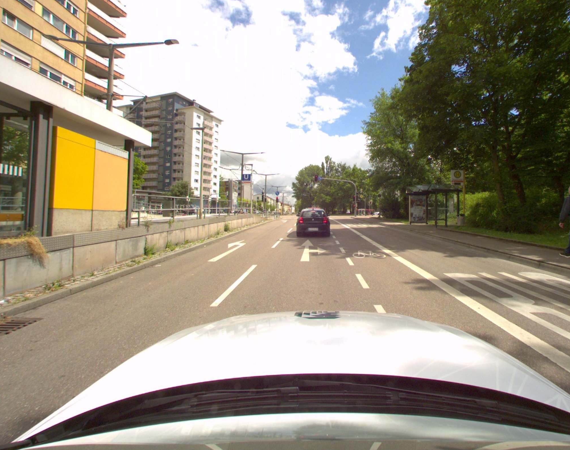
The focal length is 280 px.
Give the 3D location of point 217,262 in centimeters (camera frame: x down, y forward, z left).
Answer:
(99, 795, 181)

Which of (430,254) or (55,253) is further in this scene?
(430,254)

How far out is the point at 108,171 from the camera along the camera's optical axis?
23.0 ft

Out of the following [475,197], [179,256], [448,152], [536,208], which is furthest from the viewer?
[475,197]

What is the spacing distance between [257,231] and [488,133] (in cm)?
1360

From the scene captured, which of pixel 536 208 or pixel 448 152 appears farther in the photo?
pixel 448 152

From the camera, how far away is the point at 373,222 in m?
24.7

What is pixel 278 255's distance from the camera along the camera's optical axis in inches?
348

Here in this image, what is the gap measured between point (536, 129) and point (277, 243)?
47.9 feet

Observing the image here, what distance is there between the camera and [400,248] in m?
9.56

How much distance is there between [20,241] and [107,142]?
392 centimetres

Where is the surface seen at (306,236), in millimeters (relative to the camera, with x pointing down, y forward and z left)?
(553, 13867, -1183)

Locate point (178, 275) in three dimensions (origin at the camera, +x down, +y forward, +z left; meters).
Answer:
(1.09, 6.54, 2.33)

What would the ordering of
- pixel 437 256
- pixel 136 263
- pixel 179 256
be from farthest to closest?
1. pixel 179 256
2. pixel 437 256
3. pixel 136 263

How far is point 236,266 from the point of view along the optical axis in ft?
23.6

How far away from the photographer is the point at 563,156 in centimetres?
1274

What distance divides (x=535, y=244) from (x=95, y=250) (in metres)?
12.7

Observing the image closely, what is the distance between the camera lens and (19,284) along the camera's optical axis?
16.9ft

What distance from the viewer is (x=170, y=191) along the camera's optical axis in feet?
256

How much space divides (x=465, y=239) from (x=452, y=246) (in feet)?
4.60

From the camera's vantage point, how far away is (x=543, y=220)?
544 inches

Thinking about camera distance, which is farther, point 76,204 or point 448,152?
point 448,152

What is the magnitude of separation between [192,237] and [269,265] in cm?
538
